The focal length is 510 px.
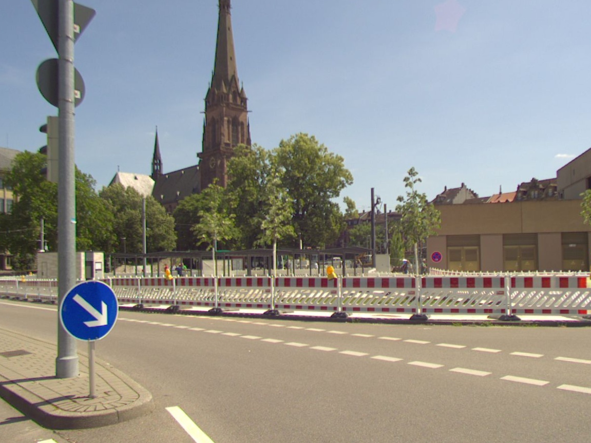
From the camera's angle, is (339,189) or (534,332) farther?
(339,189)

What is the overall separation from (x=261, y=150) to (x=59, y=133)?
7564cm

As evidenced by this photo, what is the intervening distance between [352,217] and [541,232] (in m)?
49.9

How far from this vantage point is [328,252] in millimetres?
30840

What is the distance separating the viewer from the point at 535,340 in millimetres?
9181

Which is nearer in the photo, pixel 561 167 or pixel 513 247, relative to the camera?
pixel 513 247

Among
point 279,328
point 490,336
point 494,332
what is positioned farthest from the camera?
point 279,328

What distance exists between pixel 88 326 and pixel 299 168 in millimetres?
60880

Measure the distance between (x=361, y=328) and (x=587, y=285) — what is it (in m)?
5.45

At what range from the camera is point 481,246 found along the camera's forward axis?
27.5 m

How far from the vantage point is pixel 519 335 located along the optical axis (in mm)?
9624

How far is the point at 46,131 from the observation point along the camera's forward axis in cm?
656

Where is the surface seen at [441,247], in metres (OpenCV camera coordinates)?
(8.14, 1.41, 28.03)

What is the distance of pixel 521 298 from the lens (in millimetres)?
16048

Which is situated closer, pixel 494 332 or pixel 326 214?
pixel 494 332

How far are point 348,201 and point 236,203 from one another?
16689 mm

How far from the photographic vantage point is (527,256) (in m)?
27.2

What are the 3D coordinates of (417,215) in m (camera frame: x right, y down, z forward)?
(5.11, -0.24, 21.21)

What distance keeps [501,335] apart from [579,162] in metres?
24.7

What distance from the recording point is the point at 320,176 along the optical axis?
257 feet

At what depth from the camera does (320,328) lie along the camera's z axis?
463 inches

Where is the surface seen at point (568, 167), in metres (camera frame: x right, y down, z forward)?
(17.56, -3.40, 32.13)

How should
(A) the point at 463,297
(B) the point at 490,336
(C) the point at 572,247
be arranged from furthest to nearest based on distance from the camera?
(C) the point at 572,247 > (A) the point at 463,297 > (B) the point at 490,336
